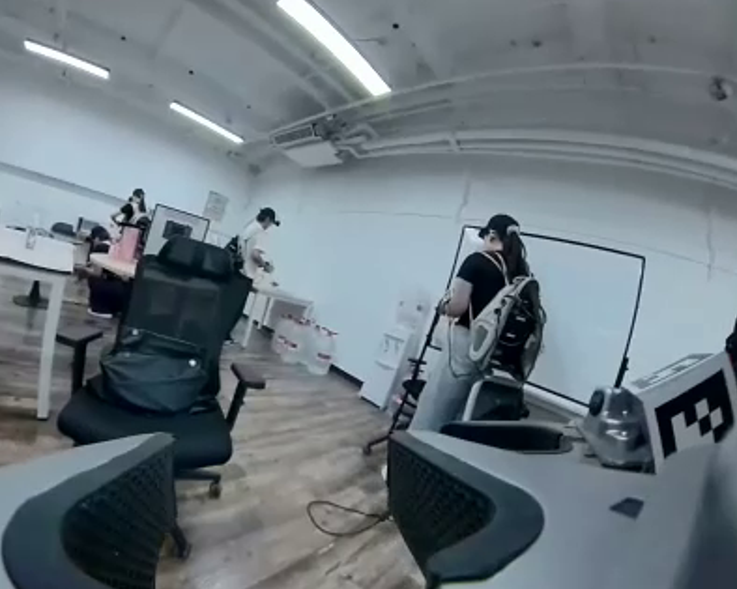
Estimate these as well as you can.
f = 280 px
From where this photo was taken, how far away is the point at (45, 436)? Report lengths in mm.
629 mm
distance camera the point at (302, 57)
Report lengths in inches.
99.9 in
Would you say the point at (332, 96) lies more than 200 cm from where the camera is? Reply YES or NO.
YES
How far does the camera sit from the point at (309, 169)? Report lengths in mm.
4645 mm
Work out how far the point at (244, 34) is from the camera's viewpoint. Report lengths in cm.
212.0 cm
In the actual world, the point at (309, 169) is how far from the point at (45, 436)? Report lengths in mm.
4956 mm
